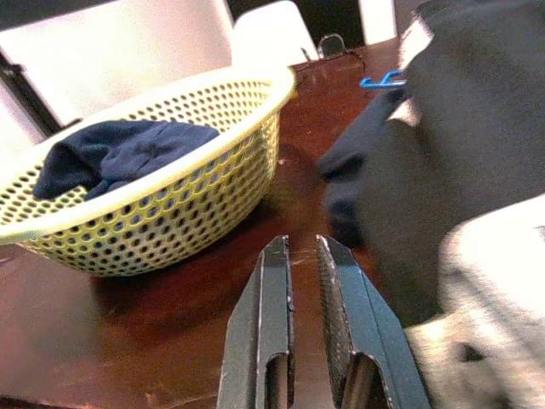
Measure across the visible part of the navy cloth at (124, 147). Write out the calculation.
Actual size ≈ 13.4 cm
Edges: (36, 185), (184, 123)
Apparent size = sqrt((184 - 36)^2 + (185 - 123)^2) = 160 px
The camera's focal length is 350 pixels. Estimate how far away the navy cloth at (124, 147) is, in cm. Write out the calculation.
Distance = focal length * actual size / apparent size = 350 * 13.4 / 160 = 29.3 cm
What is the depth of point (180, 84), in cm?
38.8
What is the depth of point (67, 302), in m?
0.259
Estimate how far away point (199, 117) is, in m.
0.390
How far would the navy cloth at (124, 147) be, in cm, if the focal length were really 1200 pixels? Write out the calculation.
Distance = focal length * actual size / apparent size = 1200 * 13.4 / 160 = 100.5 cm
